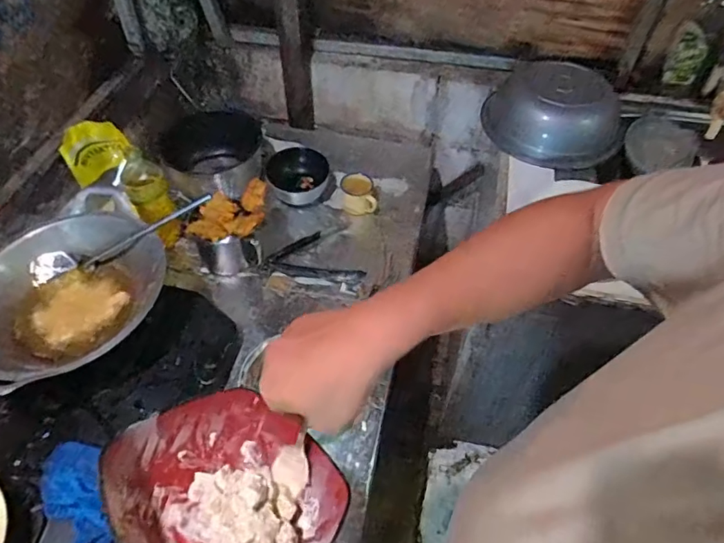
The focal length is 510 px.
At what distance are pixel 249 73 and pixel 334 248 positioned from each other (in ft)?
2.111

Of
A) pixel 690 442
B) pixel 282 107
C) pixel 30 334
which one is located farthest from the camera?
pixel 282 107

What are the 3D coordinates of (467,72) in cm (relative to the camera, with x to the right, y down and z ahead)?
(27.6, -52.1, 133.3)

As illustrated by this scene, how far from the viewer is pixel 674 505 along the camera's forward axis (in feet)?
0.845

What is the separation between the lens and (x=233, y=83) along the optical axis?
1.452m

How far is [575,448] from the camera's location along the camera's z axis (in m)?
0.324

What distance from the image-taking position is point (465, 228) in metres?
1.709

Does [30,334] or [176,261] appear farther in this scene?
[176,261]

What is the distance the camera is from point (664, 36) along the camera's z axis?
47.62 inches

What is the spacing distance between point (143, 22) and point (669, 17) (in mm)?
1256

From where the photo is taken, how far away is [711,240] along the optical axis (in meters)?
0.319

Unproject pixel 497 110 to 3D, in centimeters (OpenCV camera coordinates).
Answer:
(29.0, -34.5, 109.6)

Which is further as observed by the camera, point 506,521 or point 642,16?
point 642,16

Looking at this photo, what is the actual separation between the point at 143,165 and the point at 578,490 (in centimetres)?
95.7

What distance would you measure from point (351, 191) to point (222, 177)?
0.287m

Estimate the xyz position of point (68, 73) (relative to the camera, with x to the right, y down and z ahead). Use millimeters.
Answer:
(-638, -429, 1106)

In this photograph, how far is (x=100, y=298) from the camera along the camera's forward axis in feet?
2.792

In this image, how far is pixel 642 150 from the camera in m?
1.142

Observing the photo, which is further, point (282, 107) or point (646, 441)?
point (282, 107)

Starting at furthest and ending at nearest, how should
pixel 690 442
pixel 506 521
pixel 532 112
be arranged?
pixel 532 112, pixel 506 521, pixel 690 442

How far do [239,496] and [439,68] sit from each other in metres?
1.236

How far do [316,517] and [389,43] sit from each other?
1.229 metres

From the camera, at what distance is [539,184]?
1.045 m
